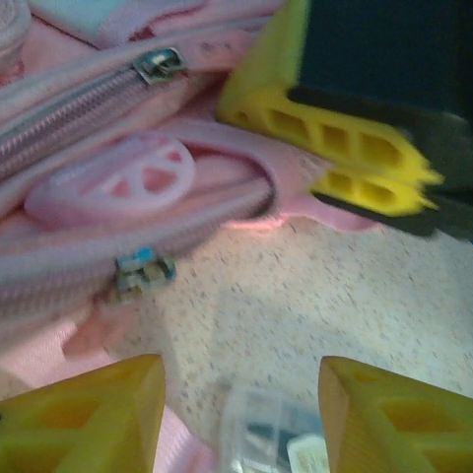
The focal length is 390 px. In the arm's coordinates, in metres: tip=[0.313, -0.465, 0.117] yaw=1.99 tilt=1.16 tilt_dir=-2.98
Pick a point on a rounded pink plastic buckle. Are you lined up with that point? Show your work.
Rounded pink plastic buckle: at (144, 174)
Spot straight below the gripper: (125, 431)
Offset right in the picture ≈ -0.036 m (measured parallel to the ground, though from here the point appears right of the landing spot)
Offset up in the picture ≈ 0.034 m
Picture right, in the arm's axes = (cos(yaw), sin(yaw)) = (cos(1.99), sin(1.99)) = (-0.407, 0.913)
Picture up, in the arm's axes = (-sin(yaw), cos(yaw)) = (-0.913, -0.407)
Move = offset right * picture right + offset up * picture up = -0.036 * (-0.407, 0.913) + 0.034 * (-0.913, -0.407) = (-0.016, -0.047) m
Goal = tip + move = (0.313, -0.465) + (-0.016, -0.047) = (0.297, -0.512) m
Distance to move = sqrt((-0.016)^2 + (-0.047)^2) = 0.050 m
Lined up (within 0.02 m)? 0.050 >= 0.02, so no
